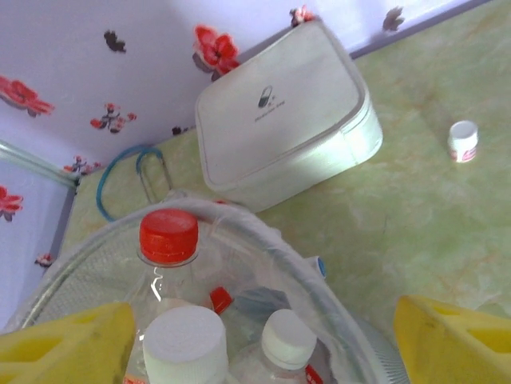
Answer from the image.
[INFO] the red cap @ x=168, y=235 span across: 2.9 centimeters
